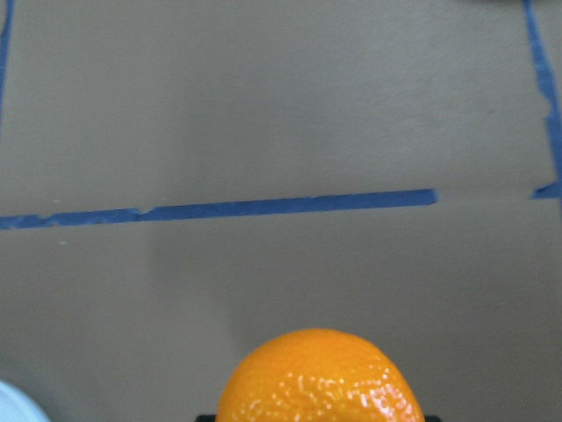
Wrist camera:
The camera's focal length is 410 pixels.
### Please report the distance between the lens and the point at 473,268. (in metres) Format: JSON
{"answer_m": 0.237}

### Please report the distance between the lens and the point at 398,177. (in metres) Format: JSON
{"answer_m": 0.256}

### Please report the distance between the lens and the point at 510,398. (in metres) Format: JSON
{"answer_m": 0.221}

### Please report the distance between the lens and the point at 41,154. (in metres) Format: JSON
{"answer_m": 0.308}

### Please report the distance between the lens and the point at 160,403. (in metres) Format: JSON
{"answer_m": 0.254}

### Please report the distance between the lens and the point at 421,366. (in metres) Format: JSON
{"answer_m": 0.232}

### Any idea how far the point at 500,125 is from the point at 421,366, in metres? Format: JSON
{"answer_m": 0.153}

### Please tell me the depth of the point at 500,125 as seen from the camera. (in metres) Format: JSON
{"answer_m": 0.251}

